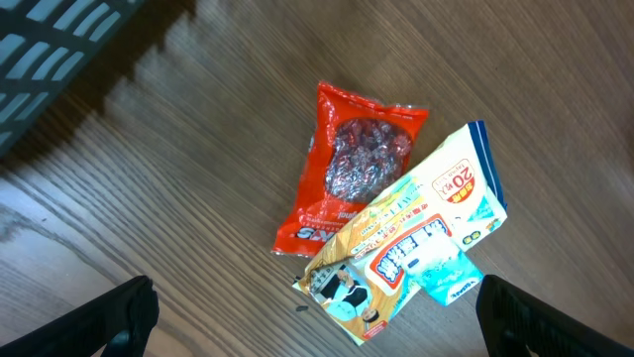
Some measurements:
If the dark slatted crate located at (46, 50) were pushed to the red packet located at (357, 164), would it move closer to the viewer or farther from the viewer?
Farther

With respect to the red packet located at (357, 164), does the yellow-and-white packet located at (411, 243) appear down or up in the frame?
Down

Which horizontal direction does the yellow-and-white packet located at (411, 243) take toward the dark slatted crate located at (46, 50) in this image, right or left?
Left

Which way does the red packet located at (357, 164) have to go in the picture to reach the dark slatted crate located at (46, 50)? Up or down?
Up

